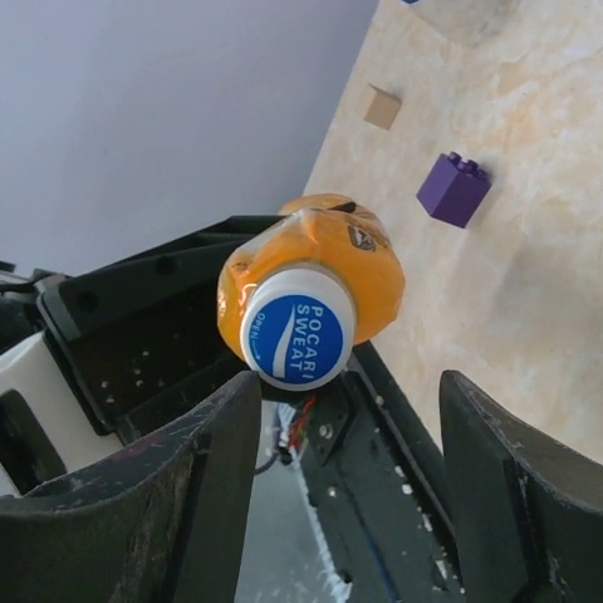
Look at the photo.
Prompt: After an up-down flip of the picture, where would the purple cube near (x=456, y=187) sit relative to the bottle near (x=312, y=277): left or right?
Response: right

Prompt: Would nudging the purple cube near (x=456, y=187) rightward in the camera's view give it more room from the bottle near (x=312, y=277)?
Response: yes

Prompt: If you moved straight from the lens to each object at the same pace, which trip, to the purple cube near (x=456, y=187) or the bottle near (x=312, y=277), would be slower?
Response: the purple cube

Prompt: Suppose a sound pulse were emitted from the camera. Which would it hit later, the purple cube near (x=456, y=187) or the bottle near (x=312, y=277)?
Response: the purple cube

